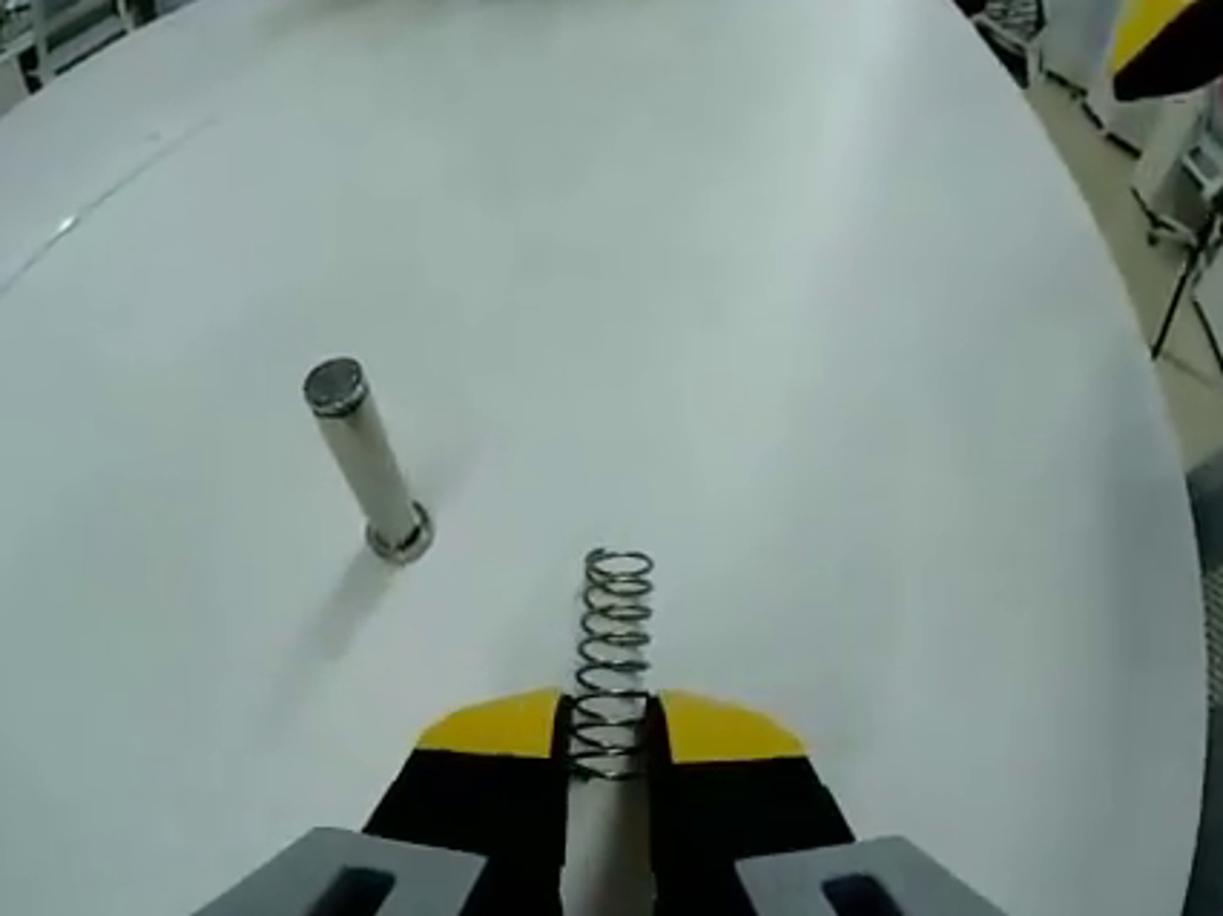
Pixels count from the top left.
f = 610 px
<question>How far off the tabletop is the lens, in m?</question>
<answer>Around 0.135 m.</answer>
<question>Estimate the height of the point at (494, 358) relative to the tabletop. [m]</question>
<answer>Around 0.000 m.</answer>
